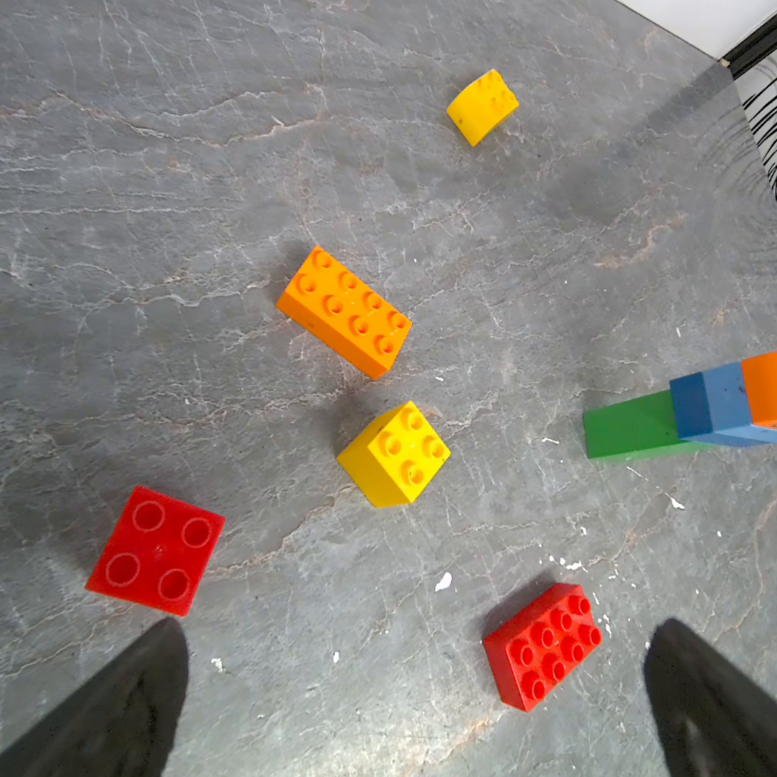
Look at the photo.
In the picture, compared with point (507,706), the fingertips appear higher.
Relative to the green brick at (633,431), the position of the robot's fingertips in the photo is lower.
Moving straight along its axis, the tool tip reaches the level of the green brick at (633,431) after 188 millimeters.
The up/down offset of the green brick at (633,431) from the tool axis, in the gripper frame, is 83 millimeters down.
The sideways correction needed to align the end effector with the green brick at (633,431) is 134 millimeters to the right.
